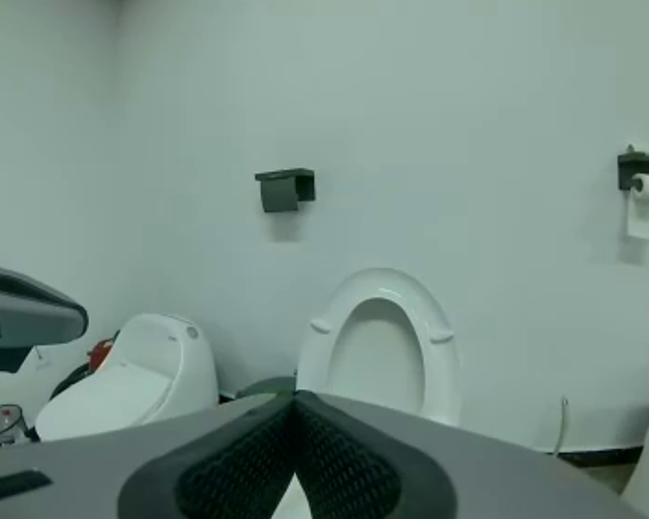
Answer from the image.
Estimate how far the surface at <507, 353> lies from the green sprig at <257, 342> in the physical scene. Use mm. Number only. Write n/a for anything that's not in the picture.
n/a
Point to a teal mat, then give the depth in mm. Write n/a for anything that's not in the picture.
n/a
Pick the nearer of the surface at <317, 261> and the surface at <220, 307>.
surface at <317, 261>
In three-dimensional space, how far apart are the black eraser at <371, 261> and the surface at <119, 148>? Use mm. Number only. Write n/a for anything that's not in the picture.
n/a
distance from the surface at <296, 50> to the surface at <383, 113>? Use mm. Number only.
407
